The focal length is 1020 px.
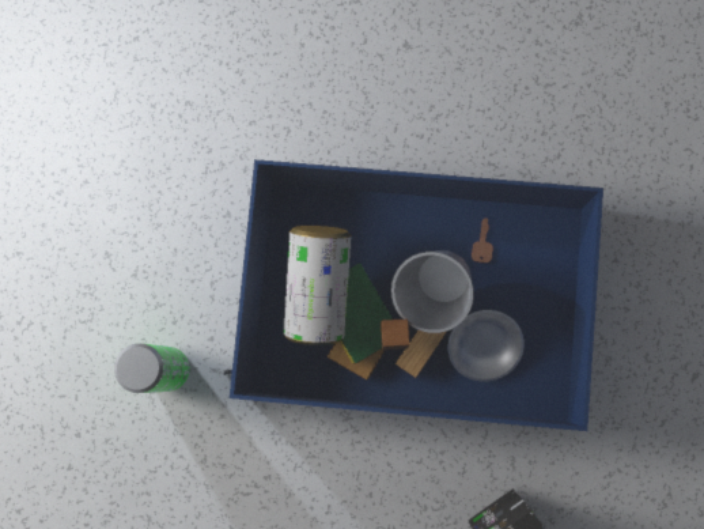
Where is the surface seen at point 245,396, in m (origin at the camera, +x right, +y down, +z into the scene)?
(-0.113, 0.140, 1.094)

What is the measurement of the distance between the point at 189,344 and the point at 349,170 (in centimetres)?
29.6

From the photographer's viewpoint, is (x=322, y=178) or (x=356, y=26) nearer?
(x=322, y=178)

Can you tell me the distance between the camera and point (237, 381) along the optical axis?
1.109 meters

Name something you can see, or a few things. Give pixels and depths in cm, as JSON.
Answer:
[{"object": "can", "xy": [317, 284], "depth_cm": 108.8}, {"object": "block", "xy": [394, 335], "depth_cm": 110.5}, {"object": "cup", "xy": [432, 291], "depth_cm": 118.0}]

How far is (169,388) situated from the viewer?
1166 millimetres

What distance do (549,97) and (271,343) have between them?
1.465 feet

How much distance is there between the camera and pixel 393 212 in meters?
1.223

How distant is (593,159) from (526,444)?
0.346 metres

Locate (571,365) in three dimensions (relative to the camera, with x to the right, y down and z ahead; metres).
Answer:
(0.256, 0.117, 1.189)

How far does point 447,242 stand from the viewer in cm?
121.5

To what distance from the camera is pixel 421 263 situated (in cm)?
116.8

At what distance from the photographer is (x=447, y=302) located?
3.857 ft

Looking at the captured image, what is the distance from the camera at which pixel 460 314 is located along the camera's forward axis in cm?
111.7

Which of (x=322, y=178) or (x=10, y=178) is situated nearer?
(x=322, y=178)

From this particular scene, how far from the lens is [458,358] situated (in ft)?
3.887

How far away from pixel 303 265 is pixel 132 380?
0.217 m
